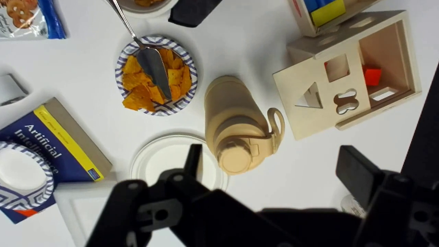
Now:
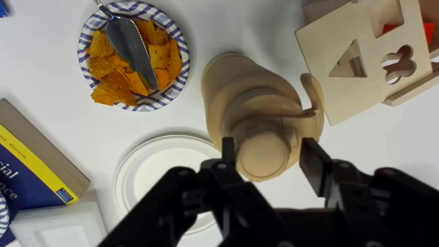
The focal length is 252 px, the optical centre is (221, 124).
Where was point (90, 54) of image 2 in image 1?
[123, 72]
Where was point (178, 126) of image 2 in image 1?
[184, 128]
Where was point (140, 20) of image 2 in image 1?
[162, 48]
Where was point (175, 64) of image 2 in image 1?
[186, 83]
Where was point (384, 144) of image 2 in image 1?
hidden
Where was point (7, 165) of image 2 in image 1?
[53, 148]
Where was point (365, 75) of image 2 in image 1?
[322, 107]
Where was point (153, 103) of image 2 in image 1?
[167, 110]
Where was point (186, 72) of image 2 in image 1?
[194, 89]
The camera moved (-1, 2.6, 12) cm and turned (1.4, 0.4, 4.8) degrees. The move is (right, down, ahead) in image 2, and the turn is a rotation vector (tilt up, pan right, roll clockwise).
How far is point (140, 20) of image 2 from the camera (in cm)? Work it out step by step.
In image 1: (162, 48)
Lens distortion: small
With the camera's turn undone = (162, 48) rotated by (-1.4, -0.4, -4.8) degrees = (155, 60)
Parallax in y = 60 - 20 = 40 px
Pixels from centre = 60 - 124 = -64 px
Depth = (focal length · move down - pixels from centre · move ahead) / parallax = (252 · 2.6 - (-64) · 12) / 40 = (655.2 - (-768)) / 40 = 1423.2 / 40 = 35.6 cm
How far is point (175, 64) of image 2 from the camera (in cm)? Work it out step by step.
In image 1: (186, 83)
Lens distortion: small
With the camera's turn undone = (186, 83) rotated by (-1.4, -0.4, -4.8) degrees = (181, 92)
Parallax in y = 92 - 64 = 28 px
Pixels from centre = 92 - 124 = -32 px
Depth = (focal length · move down - pixels from centre · move ahead) / parallax = (252 · 2.6 - (-32) · 12) / 28 = (655.2 - (-384)) / 28 = 1039.2 / 28 = 37.1 cm
